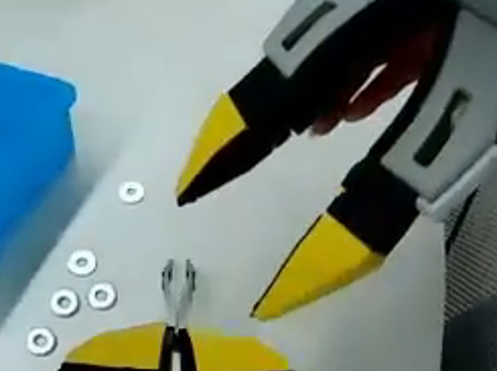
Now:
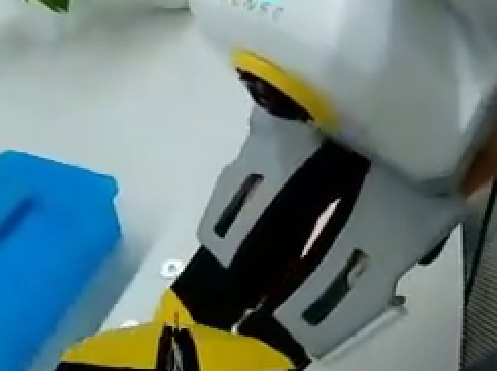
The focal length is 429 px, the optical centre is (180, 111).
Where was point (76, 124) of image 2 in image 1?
[33, 36]
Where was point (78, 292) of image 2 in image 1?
[24, 215]
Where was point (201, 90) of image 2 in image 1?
[171, 11]
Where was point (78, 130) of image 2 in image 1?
[34, 42]
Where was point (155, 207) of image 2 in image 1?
[115, 126]
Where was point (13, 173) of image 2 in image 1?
out of view
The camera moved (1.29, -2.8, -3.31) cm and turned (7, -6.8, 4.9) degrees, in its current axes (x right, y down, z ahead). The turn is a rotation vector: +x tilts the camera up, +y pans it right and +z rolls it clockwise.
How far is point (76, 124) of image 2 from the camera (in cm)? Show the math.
In image 1: (33, 36)
Lens distortion: too large to triangulate
Estimated depth ~ 46.3 cm
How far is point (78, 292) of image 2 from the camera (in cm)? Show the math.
In image 1: (24, 215)
Lens distortion: too large to triangulate
Estimated depth ~ 28.0 cm
